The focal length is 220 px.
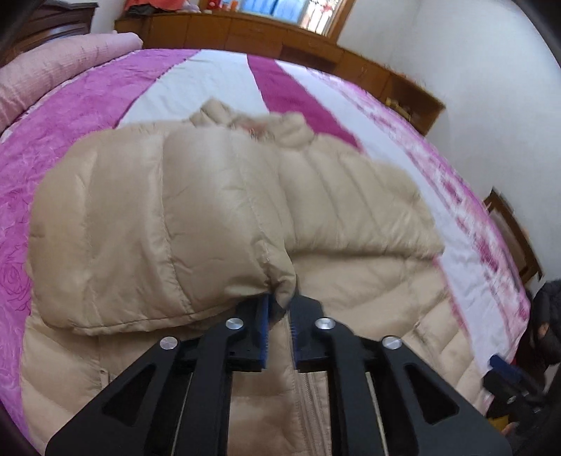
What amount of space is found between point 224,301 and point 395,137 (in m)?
0.708

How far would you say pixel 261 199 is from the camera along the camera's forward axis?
0.384 ft

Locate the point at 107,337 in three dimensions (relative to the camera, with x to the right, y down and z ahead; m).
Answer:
(-0.107, 0.068, 0.091)

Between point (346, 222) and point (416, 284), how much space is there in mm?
107

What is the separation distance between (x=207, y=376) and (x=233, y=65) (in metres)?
0.959

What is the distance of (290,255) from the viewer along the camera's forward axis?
0.585ft

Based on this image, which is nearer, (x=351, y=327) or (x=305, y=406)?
(x=305, y=406)

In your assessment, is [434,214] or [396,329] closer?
[396,329]

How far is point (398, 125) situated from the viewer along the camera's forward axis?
756 millimetres

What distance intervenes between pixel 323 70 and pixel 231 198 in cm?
236.2

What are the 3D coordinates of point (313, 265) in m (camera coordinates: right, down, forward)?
(0.030, 0.030, 0.178)

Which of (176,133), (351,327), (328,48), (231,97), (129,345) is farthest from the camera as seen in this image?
(328,48)

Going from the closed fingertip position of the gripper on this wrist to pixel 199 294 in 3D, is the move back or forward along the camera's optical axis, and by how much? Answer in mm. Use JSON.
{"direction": "back", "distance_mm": 42}

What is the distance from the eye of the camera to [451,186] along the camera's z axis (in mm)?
510

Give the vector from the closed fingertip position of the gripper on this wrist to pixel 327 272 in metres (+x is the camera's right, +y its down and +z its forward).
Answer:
(0.041, 0.001, 0.046)

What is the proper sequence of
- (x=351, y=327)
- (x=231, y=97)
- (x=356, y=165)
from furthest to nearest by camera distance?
(x=231, y=97) → (x=356, y=165) → (x=351, y=327)

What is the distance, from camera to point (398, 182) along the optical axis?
0.274m

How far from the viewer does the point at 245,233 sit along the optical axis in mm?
95

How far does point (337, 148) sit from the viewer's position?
302 mm

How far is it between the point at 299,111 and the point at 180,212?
1.451ft

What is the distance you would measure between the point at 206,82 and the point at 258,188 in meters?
0.501

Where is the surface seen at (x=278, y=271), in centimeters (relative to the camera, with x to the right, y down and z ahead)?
(0.0, 1.8, 9.4)

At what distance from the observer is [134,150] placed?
4.24 inches

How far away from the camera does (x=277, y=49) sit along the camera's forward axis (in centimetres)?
150.6

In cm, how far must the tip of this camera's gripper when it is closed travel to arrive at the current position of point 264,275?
4.1

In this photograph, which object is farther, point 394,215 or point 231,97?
point 231,97

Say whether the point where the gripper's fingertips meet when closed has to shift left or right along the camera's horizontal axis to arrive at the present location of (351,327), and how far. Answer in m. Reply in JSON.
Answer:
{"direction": "right", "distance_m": 0.055}
